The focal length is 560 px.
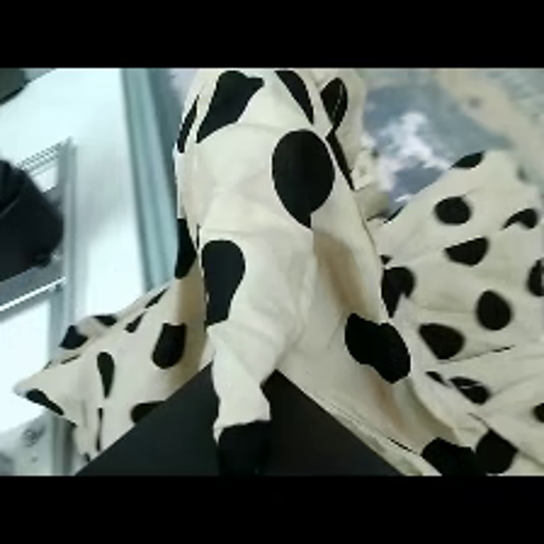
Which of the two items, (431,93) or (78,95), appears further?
(78,95)

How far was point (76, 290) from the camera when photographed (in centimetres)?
58.9

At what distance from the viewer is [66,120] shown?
89.5 centimetres

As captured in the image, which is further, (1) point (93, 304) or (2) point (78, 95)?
(2) point (78, 95)

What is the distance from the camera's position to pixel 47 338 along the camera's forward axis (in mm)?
553

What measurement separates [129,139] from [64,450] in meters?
0.467

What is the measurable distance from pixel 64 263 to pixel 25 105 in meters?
0.553

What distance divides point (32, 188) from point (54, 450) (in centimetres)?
30.1

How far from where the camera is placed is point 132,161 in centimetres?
72.5

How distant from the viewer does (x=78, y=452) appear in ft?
1.468

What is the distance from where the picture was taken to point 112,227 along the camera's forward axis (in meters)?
0.644

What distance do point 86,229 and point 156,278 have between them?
0.157 metres

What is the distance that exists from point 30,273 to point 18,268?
0.55 inches

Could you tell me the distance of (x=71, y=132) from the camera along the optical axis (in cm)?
85.7

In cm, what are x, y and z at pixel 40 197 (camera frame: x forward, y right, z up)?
(61.9, -21.8, 11.5)

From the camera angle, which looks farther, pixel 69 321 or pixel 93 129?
pixel 93 129

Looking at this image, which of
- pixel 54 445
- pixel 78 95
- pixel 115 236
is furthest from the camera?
pixel 78 95

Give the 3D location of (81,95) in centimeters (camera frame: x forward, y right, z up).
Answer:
(93.4, -25.9, 34.5)

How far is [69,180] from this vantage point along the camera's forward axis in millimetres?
732

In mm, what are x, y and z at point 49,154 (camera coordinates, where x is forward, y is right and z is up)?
(823, -275, 218)

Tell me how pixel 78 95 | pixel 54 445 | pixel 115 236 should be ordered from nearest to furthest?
pixel 54 445
pixel 115 236
pixel 78 95

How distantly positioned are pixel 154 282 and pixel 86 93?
53.0cm

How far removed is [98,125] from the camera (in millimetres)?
835
